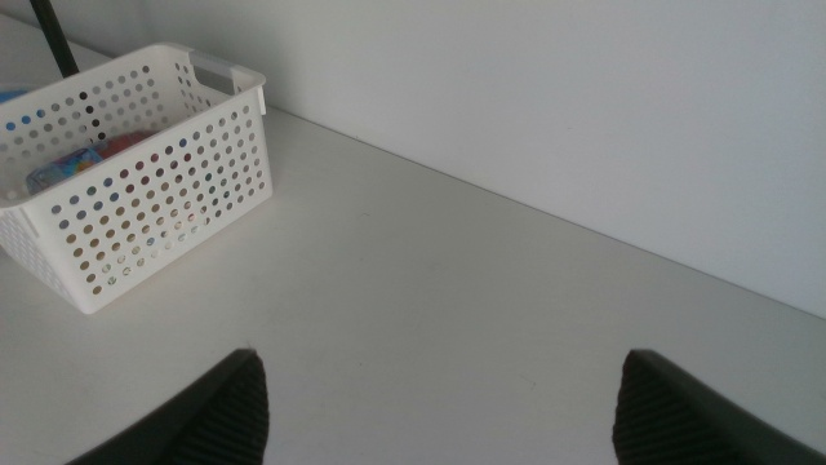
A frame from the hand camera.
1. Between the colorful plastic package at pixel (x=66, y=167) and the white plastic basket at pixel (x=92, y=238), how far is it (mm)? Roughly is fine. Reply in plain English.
The direct distance between the white plastic basket at pixel (x=92, y=238) and the colorful plastic package at pixel (x=66, y=167) works out to 146 millimetres.
